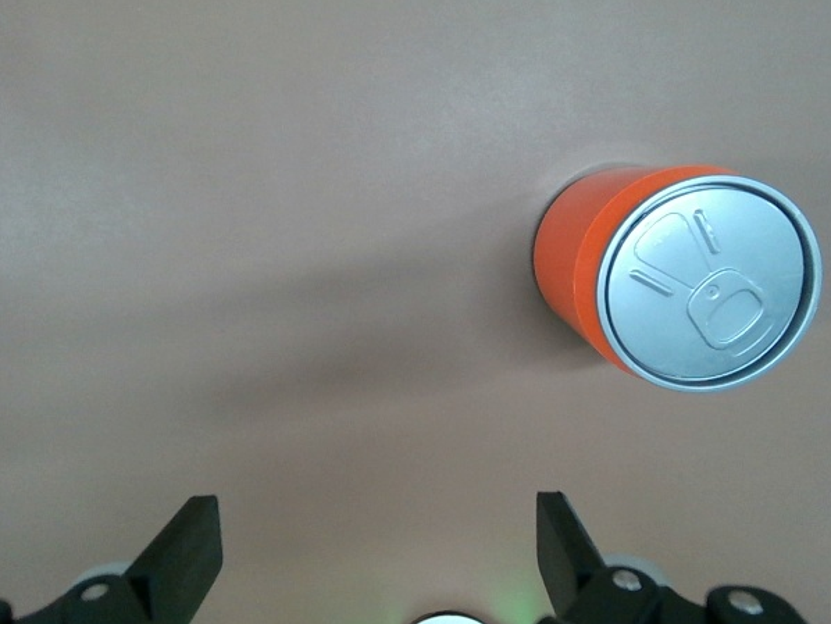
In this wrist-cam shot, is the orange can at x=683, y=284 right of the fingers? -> yep
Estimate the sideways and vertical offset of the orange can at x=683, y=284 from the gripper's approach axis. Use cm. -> 21.2 to the right, then 4.8 up
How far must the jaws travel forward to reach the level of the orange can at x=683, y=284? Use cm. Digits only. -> 23.8
